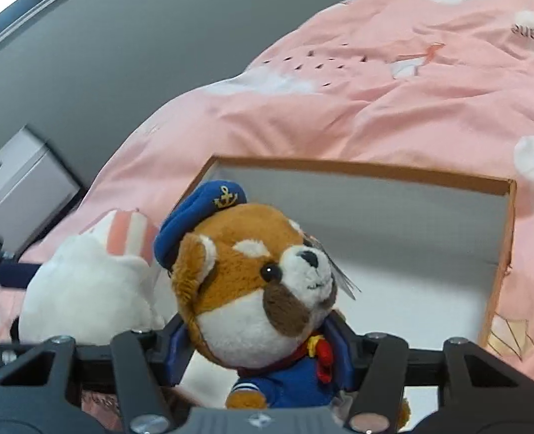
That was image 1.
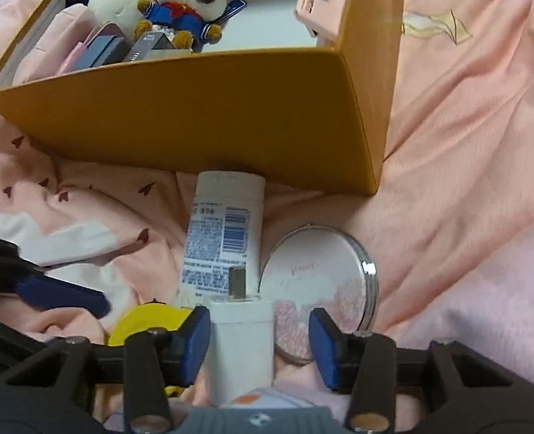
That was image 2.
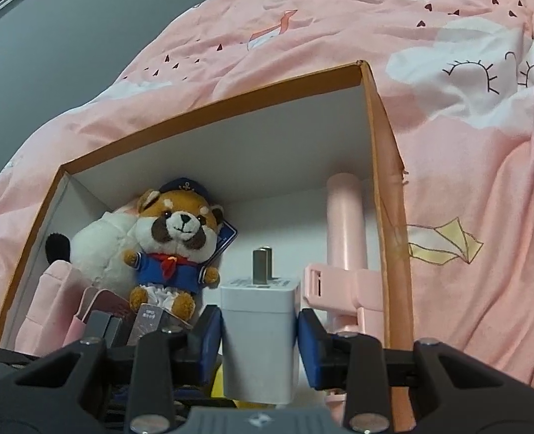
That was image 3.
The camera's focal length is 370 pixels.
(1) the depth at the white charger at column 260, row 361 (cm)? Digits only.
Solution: 12.6
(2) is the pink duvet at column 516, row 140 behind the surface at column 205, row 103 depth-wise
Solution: no
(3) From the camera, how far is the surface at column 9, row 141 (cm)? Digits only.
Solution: 112.8
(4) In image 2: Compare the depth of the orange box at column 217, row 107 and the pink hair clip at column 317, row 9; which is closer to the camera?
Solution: orange box
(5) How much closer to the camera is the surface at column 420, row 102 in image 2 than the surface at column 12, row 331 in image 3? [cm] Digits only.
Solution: 4.3
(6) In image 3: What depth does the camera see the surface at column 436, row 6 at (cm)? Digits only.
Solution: 37.7
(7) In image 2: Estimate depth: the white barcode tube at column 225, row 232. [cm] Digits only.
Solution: 22.0
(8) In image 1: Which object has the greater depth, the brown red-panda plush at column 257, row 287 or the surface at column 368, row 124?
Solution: surface at column 368, row 124
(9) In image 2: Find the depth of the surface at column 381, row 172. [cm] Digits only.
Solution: 20.4
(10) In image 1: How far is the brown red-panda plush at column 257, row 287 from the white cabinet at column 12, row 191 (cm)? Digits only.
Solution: 79.8
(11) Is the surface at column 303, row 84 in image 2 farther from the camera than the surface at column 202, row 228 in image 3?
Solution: no
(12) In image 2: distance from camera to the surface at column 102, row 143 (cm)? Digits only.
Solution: 24.9
